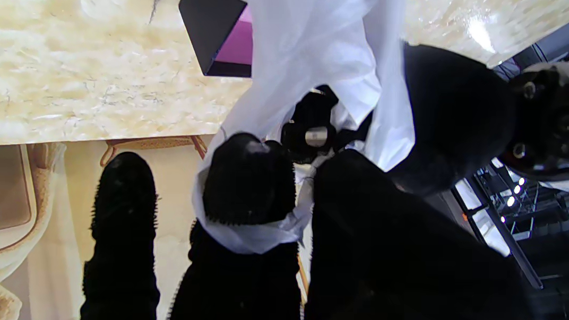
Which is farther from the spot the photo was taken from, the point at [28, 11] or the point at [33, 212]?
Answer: The point at [33, 212].
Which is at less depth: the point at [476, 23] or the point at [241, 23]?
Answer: The point at [241, 23].
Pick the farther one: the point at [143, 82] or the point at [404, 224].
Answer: The point at [143, 82].
